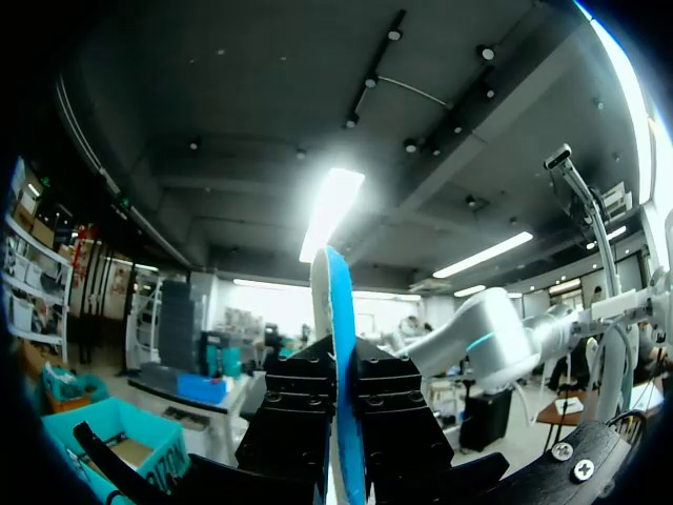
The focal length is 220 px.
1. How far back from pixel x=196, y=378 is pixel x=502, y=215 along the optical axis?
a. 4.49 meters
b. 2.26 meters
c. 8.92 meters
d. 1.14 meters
b.
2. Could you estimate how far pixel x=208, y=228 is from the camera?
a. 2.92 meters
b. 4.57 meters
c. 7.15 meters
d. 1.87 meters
b.
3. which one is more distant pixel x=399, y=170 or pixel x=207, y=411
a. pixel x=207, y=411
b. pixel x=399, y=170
b.
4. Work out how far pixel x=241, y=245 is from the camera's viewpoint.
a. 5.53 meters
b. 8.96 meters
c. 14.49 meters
a.
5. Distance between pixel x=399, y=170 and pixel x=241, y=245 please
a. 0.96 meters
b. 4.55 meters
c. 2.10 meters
b.
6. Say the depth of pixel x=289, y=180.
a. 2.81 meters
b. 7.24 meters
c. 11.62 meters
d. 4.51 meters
a.
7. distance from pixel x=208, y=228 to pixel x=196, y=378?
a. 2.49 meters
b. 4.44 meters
b.
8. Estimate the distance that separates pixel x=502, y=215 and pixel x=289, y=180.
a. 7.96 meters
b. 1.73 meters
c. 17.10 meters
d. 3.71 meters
d.
